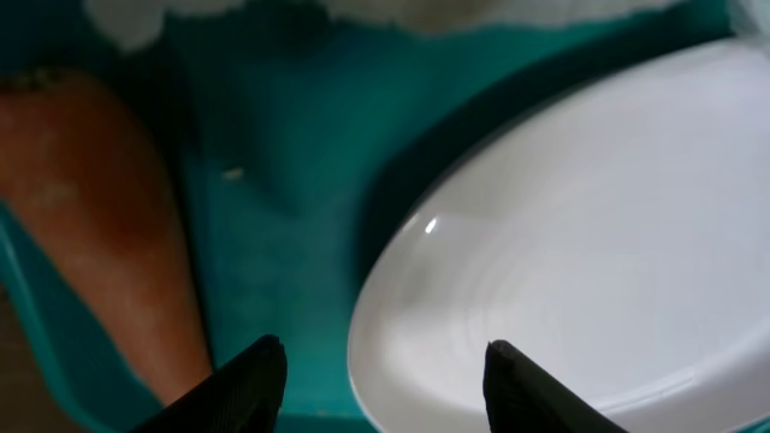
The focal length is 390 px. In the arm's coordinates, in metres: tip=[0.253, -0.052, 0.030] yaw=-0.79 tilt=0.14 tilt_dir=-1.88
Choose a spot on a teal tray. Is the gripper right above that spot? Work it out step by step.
Teal tray: pixel (338, 107)
Spot straight below the gripper: (376, 273)
Gap right in the picture ≈ -0.009 m
Gap up in the picture ≈ 0.051 m
Picture right, in the arm's axes = (cos(yaw), sin(yaw)) = (cos(-0.79), sin(-0.79)) = (0.704, -0.710)
Picture up, in the arm's axes = (-sin(yaw), cos(yaw)) = (0.710, 0.704)
Move = gap right × picture right + gap up × picture up = -0.009 × (0.704, -0.710) + 0.051 × (0.710, 0.704) = (0.030, 0.042) m
Target = tip + move = (0.253, -0.052) + (0.030, 0.042) = (0.283, -0.010) m
Distance to move = √(0.030² + 0.042²) = 0.052 m
Lined up (within 0.02 m)? 0.052 ≥ 0.02, so no
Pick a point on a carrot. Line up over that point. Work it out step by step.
Carrot: pixel (87, 194)
Spot straight below the gripper: (376, 273)
Gap right in the picture ≈ -0.059 m
Gap up in the picture ≈ 0.041 m
Picture right, in the arm's axes = (cos(yaw), sin(yaw)) = (cos(-0.79), sin(-0.79)) = (0.704, -0.710)
Picture up, in the arm's axes = (-sin(yaw), cos(yaw)) = (0.710, 0.704)
Move = gap right × picture right + gap up × picture up = -0.059 × (0.704, -0.710) + 0.041 × (0.710, 0.704) = (-0.012, 0.071) m
Target = tip + move = (0.253, -0.052) + (-0.012, 0.071) = (0.241, 0.019) m
Distance to move = √((-0.012)² + 0.071²) = 0.072 m
Already lined up (within 0.02 m)? 0.072 ≥ 0.02, so no
